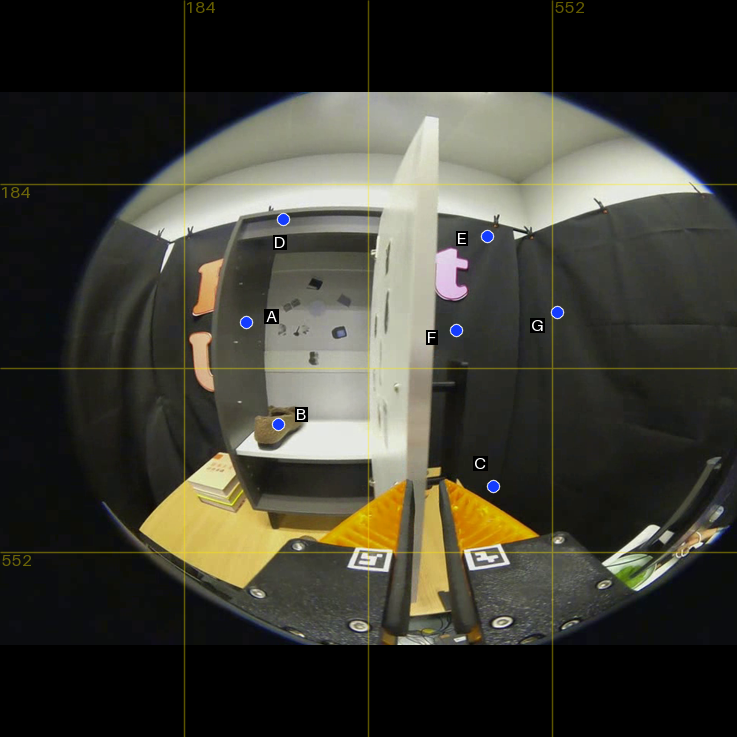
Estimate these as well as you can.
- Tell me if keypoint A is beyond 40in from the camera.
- No.
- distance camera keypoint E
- About 40.5in.
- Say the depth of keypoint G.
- About 34.4in.
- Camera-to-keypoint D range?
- About 17.4in.
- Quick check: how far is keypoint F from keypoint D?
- About 34.0in.
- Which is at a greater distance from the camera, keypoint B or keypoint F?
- Keypoint F.
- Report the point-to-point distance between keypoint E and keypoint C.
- About 61.5in.
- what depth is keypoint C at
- About 43.9in.
